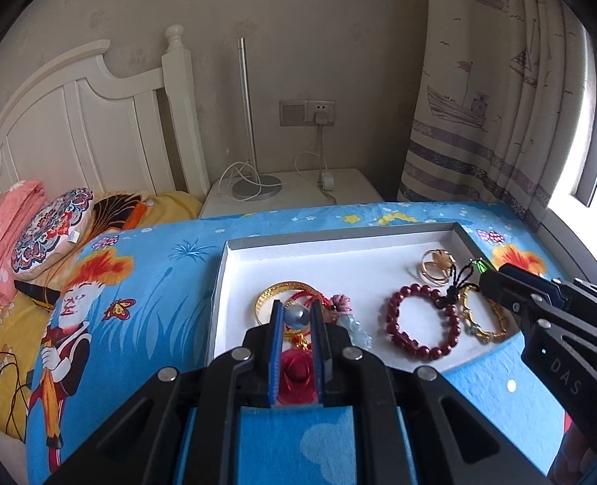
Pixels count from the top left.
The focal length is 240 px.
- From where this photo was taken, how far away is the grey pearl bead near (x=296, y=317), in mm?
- approximately 119 mm
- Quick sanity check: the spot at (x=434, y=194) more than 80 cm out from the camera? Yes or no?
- no
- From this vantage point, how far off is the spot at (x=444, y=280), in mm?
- approximately 230 mm
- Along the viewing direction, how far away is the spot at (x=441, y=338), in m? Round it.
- approximately 0.18 m
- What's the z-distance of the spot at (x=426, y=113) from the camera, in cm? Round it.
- approximately 49 cm
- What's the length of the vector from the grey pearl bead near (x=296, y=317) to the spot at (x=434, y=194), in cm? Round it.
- approximately 56 cm
